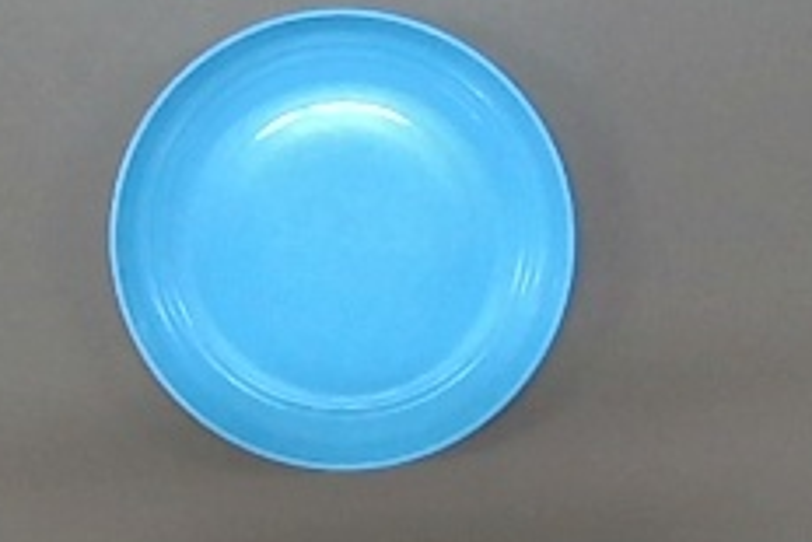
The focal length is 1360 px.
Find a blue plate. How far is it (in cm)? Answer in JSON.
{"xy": [344, 204], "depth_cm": 58.9}
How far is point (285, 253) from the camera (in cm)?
59.2
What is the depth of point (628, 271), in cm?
59.9
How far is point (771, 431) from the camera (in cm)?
60.7
